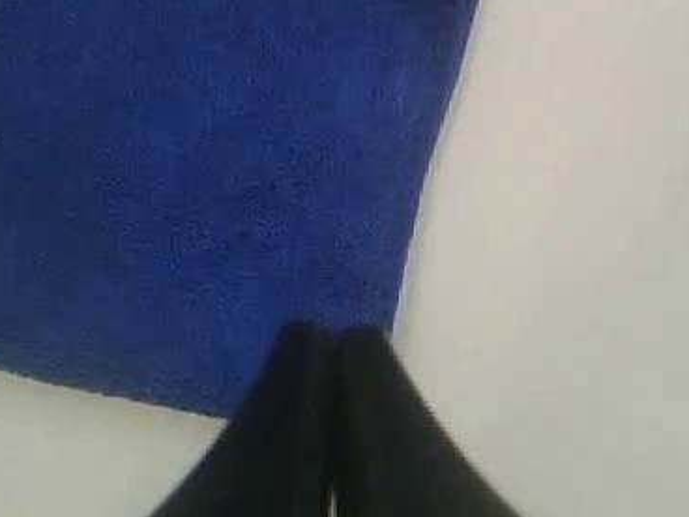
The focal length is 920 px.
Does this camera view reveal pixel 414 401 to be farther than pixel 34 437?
No

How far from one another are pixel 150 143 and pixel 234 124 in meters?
0.02

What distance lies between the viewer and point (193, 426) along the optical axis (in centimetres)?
22.8

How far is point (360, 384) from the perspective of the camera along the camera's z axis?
100 millimetres

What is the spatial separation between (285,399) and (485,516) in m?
0.03

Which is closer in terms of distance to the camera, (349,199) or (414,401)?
(414,401)

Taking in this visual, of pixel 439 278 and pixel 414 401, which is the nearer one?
pixel 414 401

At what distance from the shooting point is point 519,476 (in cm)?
24.0

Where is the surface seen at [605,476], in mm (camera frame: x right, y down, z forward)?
(66, 54, 242)

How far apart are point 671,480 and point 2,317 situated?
0.17 metres

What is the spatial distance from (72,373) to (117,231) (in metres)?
0.03

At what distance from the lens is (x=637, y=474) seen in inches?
9.58

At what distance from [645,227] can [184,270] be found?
115 millimetres

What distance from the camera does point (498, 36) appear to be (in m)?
0.23

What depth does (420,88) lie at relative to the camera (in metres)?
0.22

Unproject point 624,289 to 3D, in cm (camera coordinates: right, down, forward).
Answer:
(7.1, 0.7, 23.7)

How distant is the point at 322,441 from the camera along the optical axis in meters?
0.09

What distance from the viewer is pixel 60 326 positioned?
21.6cm

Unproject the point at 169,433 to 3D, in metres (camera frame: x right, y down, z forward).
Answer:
(-0.042, 0.042, 0.228)

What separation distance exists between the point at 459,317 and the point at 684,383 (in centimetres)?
6.1

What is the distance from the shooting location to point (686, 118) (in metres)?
0.23
